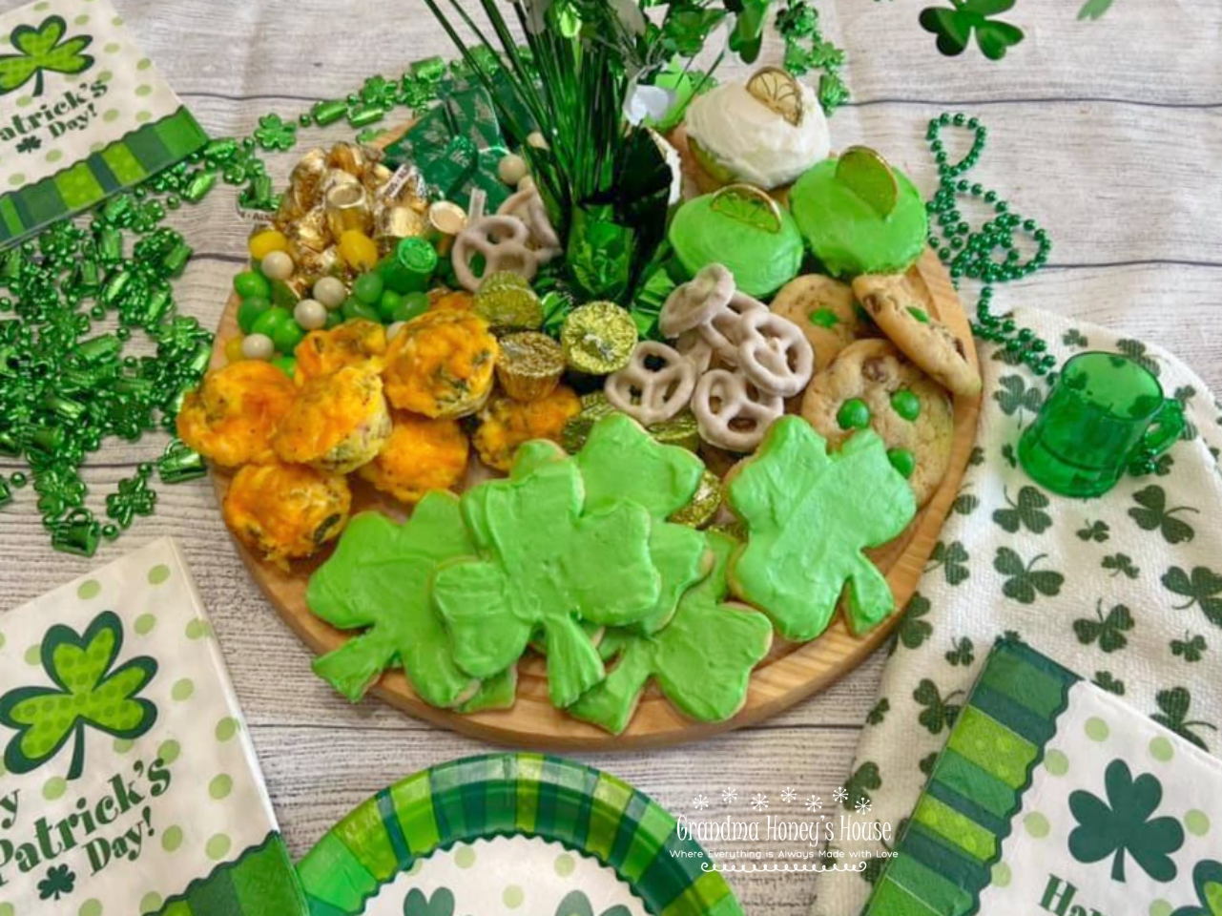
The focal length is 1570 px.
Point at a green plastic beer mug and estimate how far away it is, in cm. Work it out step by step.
Location: (1099, 426)
Opposite edges: (1027, 473), (1159, 385)
Size in the image = √((1159 − 1027)² + (473 − 385)²) = 159 px
Physical size ≈ 6.4 cm
Depth = focal length × physical size ÷ size in the image = 1570 × 6.4 ÷ 159 = 63.2 cm
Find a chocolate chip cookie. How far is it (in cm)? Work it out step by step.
Location: (886, 410)
Opposite edges: (829, 365), (949, 461)
Size in the image = √((949 − 829)² + (461 − 365)²) = 154 px
Physical size ≈ 6.3 cm
Depth = focal length × physical size ÷ size in the image = 1570 × 6.3 ÷ 154 = 64.2 cm
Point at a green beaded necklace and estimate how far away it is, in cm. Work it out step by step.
Location: (983, 244)
Opposite edges: (940, 115), (1038, 374)
Size in the image = √((1038 − 940)² + (374 − 115)²) = 277 px
Physical size ≈ 12.9 cm
Depth = focal length × physical size ÷ size in the image = 1570 × 12.9 ÷ 277 = 73.1 cm
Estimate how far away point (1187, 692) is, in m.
0.594
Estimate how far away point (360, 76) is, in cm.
80.7
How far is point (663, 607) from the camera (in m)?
0.593
